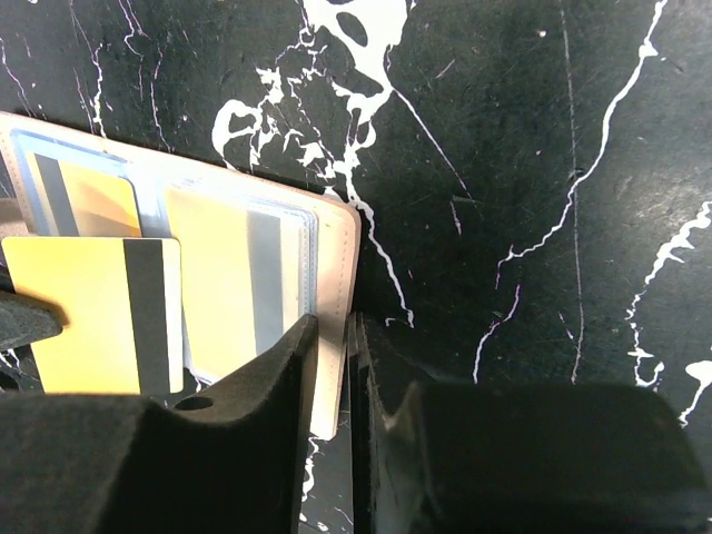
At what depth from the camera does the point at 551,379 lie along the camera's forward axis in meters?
0.133

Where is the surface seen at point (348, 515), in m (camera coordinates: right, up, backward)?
(-0.004, -0.123, -0.218)

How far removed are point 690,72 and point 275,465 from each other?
10.6cm

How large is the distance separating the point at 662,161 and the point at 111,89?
0.535ft

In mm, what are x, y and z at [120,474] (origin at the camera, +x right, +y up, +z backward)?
(-16, -14, -29)

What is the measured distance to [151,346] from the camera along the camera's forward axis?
0.179 m

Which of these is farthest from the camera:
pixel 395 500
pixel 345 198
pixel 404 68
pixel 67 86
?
pixel 67 86

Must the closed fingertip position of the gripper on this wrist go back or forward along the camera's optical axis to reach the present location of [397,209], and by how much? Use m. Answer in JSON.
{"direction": "back", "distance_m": 0.023}

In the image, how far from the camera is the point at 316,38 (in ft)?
0.367

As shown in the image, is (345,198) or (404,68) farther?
(345,198)

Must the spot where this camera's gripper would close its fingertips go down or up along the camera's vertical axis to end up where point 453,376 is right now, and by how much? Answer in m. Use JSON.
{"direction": "down", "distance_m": 0.019}

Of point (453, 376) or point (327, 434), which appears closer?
point (453, 376)

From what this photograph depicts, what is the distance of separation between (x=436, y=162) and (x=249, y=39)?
0.202 feet

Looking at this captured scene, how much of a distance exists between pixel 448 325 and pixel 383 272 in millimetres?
27

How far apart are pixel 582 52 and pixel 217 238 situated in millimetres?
118

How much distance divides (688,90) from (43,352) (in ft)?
0.694

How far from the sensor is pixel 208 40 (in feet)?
0.407

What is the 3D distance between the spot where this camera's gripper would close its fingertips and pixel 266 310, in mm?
25

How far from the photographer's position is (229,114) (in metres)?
0.133

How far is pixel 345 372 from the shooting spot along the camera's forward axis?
161 millimetres

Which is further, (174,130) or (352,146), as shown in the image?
(174,130)

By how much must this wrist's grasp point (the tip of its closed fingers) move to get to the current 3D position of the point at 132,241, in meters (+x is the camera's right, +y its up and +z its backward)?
(-0.071, 0.027, -0.005)

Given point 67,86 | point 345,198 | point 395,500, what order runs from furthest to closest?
point 67,86 → point 345,198 → point 395,500

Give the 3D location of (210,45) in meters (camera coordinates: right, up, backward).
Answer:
(-0.042, 0.065, -0.124)

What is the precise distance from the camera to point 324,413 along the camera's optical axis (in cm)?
17.1

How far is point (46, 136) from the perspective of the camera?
0.161 meters

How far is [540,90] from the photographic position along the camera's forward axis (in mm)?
98
